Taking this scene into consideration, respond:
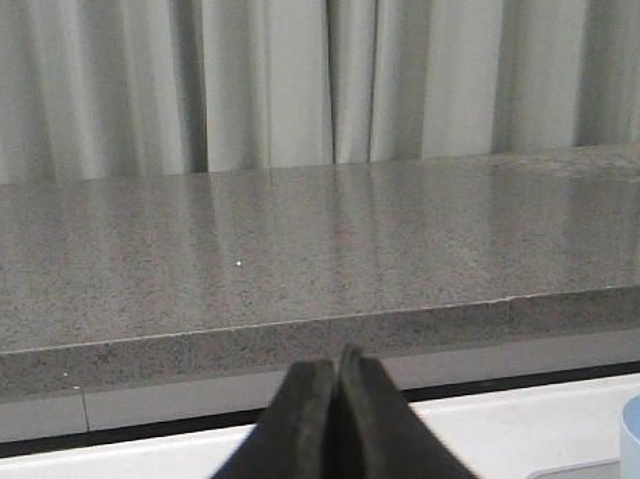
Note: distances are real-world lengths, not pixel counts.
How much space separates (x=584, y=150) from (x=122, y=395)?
0.944m

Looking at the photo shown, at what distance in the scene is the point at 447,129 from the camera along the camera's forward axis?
123.2 cm

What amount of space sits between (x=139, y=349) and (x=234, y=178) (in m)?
0.573

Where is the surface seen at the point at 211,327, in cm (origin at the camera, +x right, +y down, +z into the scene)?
(-8.9, 7.3, 56.8)

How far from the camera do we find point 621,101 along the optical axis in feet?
4.135

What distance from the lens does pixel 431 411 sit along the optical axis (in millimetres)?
608

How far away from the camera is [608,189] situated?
95.1cm

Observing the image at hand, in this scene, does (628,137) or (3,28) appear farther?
(628,137)

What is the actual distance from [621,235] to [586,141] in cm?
58.1

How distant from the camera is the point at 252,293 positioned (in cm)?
63.2

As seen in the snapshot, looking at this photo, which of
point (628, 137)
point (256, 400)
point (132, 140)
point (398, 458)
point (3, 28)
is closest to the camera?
point (398, 458)

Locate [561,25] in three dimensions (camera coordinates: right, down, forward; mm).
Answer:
(423, -375, 1205)

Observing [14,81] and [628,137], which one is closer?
[14,81]

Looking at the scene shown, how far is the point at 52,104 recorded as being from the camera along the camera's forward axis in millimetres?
1108

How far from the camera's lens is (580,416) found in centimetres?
59.3

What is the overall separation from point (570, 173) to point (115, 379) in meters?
0.768

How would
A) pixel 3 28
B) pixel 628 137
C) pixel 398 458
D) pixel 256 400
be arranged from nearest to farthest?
pixel 398 458, pixel 256 400, pixel 3 28, pixel 628 137

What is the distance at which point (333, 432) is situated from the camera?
0.349ft

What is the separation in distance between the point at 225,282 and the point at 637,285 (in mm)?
382

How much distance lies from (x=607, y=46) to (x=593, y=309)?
785 millimetres

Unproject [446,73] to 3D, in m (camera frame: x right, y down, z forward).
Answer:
(0.223, -0.293, 1.207)

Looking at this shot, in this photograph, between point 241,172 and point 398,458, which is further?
point 241,172

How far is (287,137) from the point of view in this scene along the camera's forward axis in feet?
3.820
